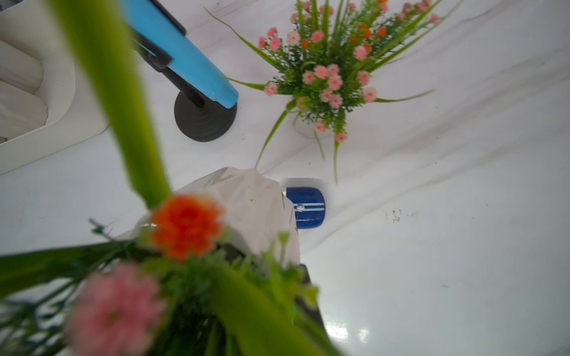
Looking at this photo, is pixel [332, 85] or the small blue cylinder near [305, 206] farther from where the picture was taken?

The small blue cylinder near [305, 206].

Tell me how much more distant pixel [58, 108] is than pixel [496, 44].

8.9 cm.

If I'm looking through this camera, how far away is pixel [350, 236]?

29.2 cm.

